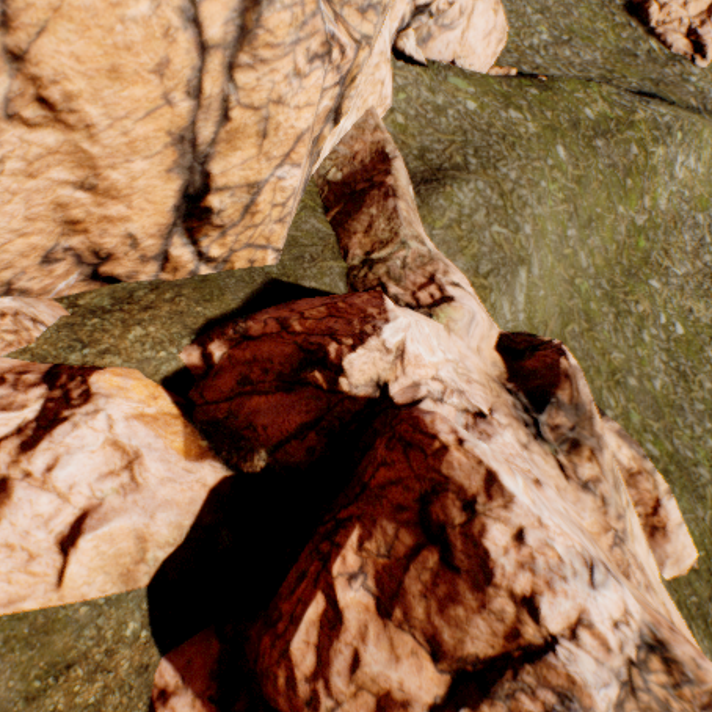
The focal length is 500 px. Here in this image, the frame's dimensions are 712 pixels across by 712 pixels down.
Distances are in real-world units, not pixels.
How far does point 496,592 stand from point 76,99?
1361cm

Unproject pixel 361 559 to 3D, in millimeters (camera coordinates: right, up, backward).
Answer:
(93, -4483, -11728)

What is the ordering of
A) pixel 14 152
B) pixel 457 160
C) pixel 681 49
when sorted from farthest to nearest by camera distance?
1. pixel 681 49
2. pixel 457 160
3. pixel 14 152

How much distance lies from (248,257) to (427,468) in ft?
35.4

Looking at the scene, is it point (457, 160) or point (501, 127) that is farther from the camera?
point (501, 127)

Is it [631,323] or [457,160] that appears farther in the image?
[631,323]

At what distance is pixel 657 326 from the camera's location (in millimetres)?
34107

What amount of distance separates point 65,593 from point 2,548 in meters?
1.66

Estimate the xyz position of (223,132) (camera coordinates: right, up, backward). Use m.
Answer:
(-3.53, 5.95, -12.70)

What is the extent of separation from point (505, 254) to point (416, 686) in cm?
1998

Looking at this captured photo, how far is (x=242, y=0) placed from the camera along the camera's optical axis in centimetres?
1018

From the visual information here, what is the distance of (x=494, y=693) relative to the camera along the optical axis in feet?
34.9

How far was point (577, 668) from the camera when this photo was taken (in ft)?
35.4

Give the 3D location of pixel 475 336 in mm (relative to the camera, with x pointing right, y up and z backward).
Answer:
(5025, 920, -21408)

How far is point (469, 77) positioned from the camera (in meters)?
32.4

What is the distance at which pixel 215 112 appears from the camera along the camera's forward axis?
11978mm

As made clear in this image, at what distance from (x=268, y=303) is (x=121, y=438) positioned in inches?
298

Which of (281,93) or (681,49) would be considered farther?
(681,49)

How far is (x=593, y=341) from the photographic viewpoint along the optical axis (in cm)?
2946

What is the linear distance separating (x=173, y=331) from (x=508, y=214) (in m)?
19.1

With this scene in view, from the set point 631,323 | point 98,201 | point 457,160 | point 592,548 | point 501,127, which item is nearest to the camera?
point 98,201

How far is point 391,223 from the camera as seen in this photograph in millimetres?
21657

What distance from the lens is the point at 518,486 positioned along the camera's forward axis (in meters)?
11.8
